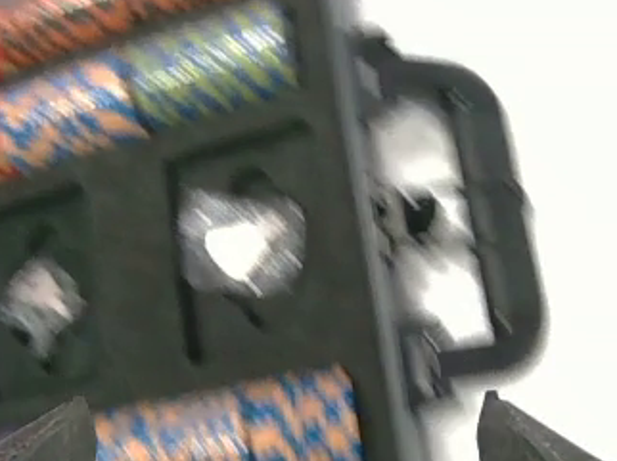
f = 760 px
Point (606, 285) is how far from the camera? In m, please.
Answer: Roughly 0.31 m.
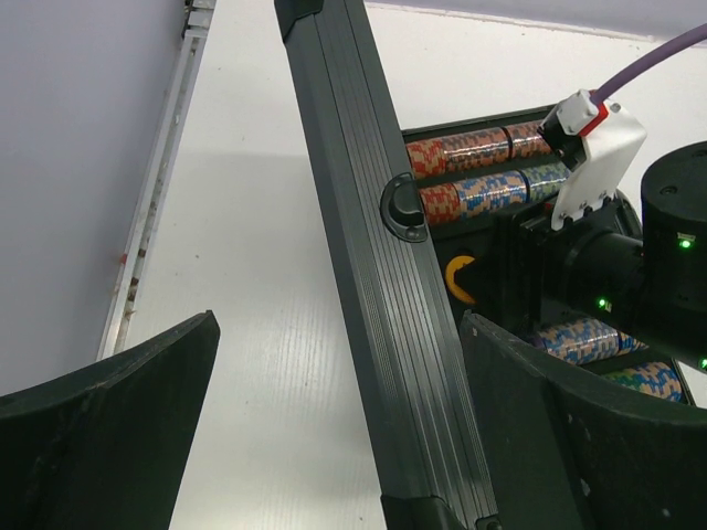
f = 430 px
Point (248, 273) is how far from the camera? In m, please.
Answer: Roughly 0.46 m.
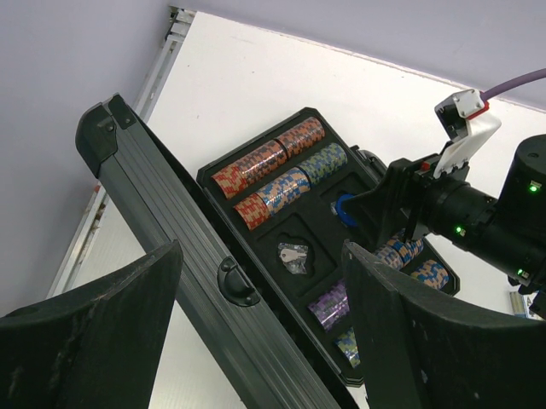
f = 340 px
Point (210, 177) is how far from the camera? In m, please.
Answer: Roughly 0.44 m.
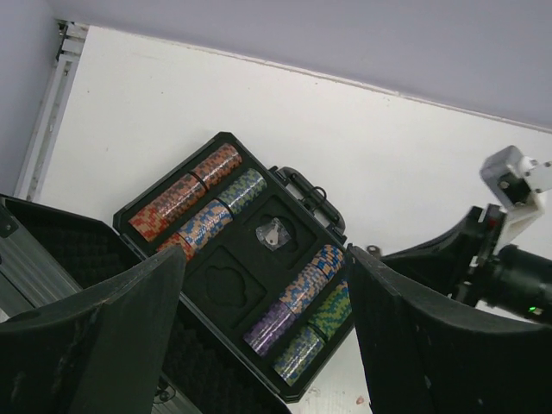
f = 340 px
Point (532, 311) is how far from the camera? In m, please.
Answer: Roughly 0.28 m.
